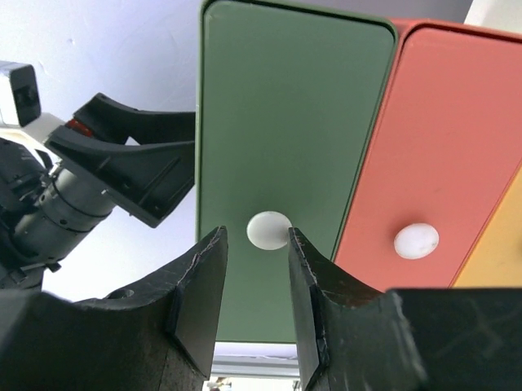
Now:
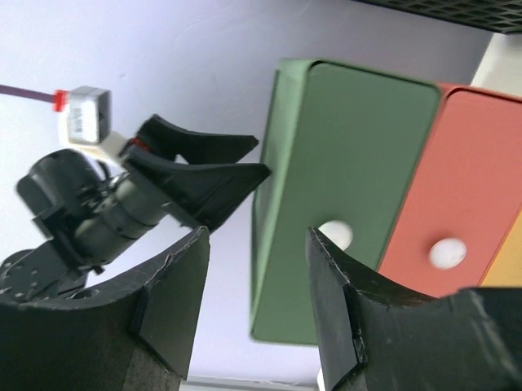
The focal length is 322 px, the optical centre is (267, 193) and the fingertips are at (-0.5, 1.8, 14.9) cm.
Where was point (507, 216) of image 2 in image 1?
[489, 192]
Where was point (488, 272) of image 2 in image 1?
[468, 262]
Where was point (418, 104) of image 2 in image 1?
[365, 50]
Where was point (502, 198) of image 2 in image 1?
[481, 169]
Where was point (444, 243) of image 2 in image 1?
[412, 229]
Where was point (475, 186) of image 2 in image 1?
[446, 155]
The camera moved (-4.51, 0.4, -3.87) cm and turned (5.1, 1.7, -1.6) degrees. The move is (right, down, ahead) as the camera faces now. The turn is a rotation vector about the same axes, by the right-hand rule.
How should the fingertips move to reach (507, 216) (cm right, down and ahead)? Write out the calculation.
Same point in image 1: (489, 192)
Lens distortion: small
Corrected for the turn = (489, 192) rotated by (-5.1, -1.7, 1.6) degrees = (476, 226)
Parallax in x = 476 - 507 = -31 px
Pixels from centre = 476 - 267 = 209 px
Depth = (focal length * move right - pixels from centre * move ahead) / parallax = (322 * (-4.51) - 209 * (-3.87)) / (-31) = (-1452.22 - (-808.83)) / (-31) = -643.39 / (-31) = 20.8 cm
Right of the camera ~ 15.8 cm
Down from the camera ~ 1.5 cm
Offset = (right, down, depth) - fingertips = (15.8, 1.5, 20.8) - (-0.5, 1.8, 14.9) = (16.3, -0.3, 5.9) cm
Between the fingers? no
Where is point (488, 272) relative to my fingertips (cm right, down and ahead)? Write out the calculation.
Same point in image 1: (468, 262)
Lens distortion: small
Corrected for the turn = (468, 262) rotated by (-5.1, -1.7, 1.6) degrees = (457, 297)
Parallax in x = 457 - 488 = -31 px
Pixels from centre = 457 - 267 = 190 px
Depth = (focal length * move right - pixels from centre * move ahead) / parallax = (322 * (-4.51) - 190 * (-3.87)) / (-31) = (-1452.22 - (-735.3)) / (-31) = -716.92 / (-31) = 23.1 cm
Right of the camera ~ 16.1 cm
Down from the camera ~ 5.7 cm
Offset = (right, down, depth) - fingertips = (16.1, 5.7, 23.1) - (-0.5, 1.8, 14.9) = (16.6, 3.9, 8.2) cm
Between the fingers? no
